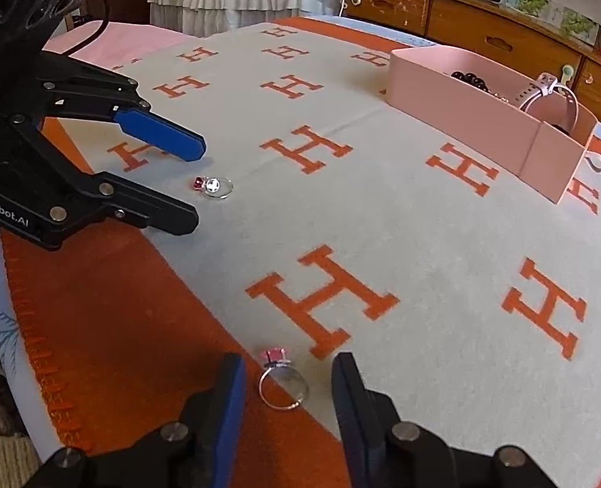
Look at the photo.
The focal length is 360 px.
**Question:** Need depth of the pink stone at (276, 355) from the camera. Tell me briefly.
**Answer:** The depth is 125 mm.

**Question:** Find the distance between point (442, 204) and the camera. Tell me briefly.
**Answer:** Estimated at 197 mm.

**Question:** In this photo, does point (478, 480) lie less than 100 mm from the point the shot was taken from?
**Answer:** yep

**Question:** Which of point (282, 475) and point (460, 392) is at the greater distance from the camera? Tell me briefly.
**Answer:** My answer is point (460, 392).

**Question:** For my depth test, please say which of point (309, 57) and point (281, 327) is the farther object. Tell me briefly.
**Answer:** Point (309, 57) is deeper.

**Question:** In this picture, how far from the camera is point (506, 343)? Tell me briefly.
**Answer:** Maybe 134 mm.

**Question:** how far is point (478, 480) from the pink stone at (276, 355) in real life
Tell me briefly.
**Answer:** It comes to 83 mm.

